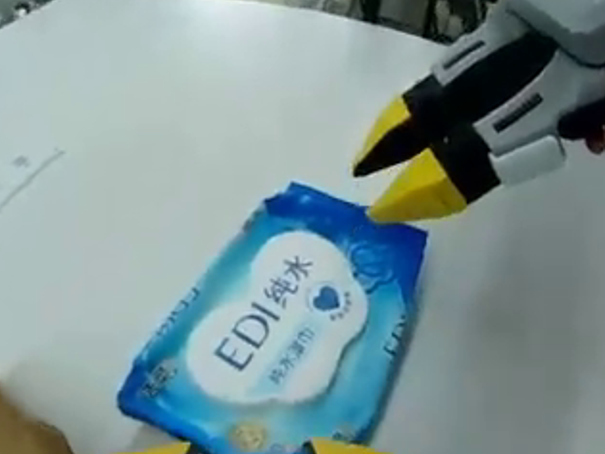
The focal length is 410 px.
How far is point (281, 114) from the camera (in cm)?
38.0
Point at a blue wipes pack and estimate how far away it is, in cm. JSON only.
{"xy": [277, 354], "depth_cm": 19.7}
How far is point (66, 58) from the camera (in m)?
0.513
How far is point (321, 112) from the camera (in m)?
0.380
